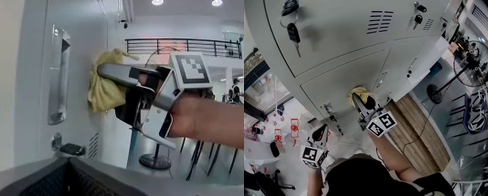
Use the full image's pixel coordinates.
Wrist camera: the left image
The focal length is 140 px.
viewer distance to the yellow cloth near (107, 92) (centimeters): 25
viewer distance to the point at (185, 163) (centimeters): 187
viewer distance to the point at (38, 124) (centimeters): 11
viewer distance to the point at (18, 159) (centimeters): 8
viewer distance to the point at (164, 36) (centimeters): 563
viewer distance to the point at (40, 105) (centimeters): 11
